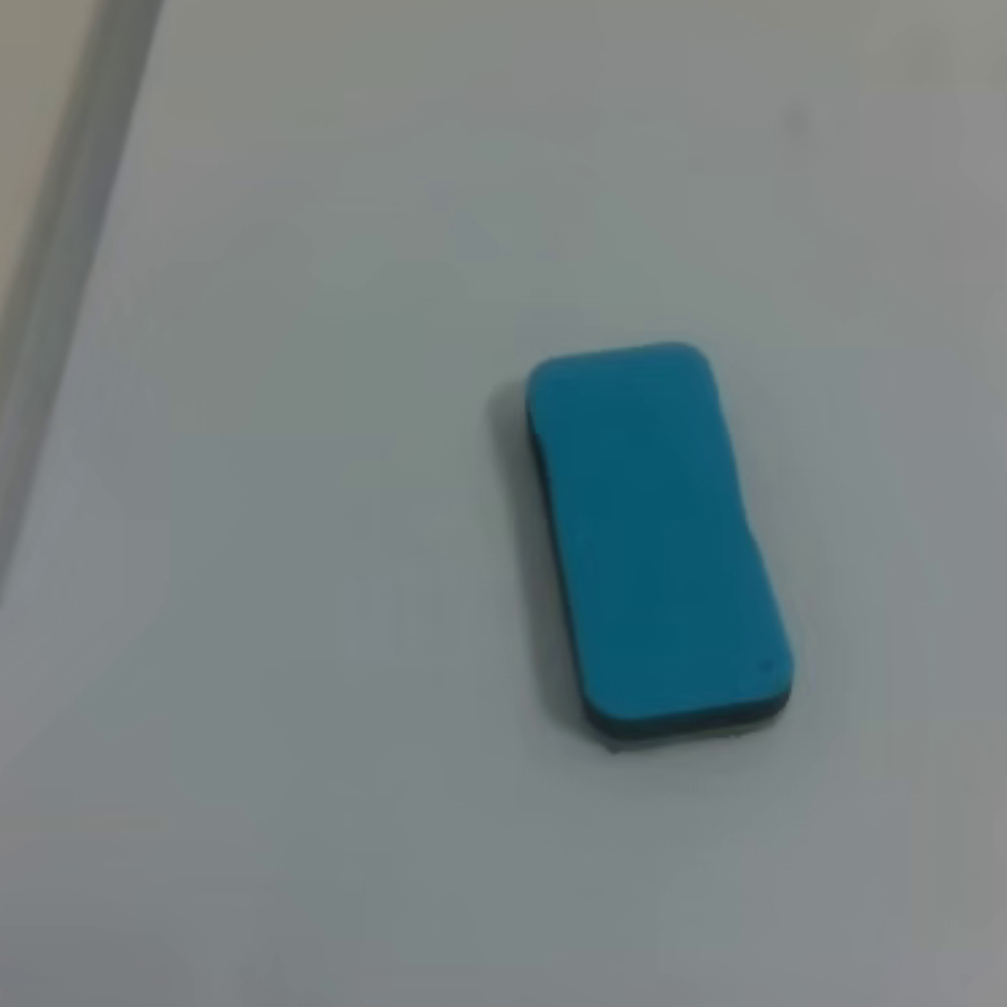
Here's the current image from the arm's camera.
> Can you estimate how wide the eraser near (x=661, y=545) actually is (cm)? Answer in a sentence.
To grasp the eraser near (x=661, y=545), the gripper must open about 4.5 cm.
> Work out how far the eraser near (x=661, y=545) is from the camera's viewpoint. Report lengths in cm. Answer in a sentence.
The photo places the eraser near (x=661, y=545) at a depth of 37.3 cm.
